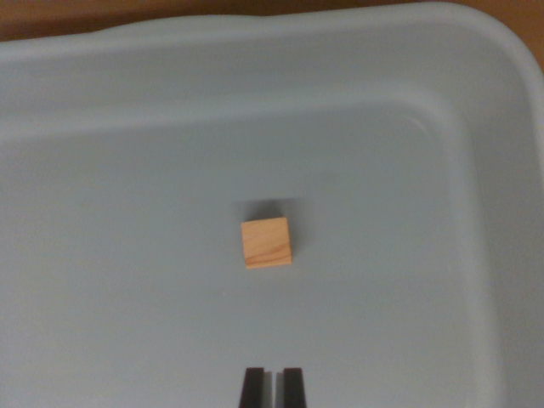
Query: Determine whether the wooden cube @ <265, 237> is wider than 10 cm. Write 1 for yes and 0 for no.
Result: 0
